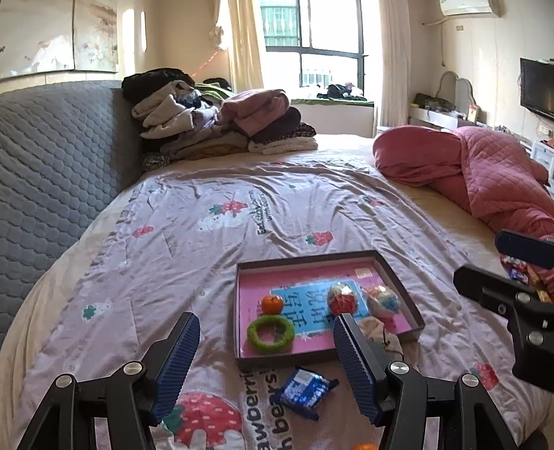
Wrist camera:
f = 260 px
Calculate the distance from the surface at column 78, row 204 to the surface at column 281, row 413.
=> 916 mm.
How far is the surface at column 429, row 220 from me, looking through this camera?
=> 689 mm.
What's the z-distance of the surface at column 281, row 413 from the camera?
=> 265 mm.
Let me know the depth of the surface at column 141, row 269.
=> 528 mm.
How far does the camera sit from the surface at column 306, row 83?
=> 3190 mm.
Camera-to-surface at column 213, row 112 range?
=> 1439 mm.
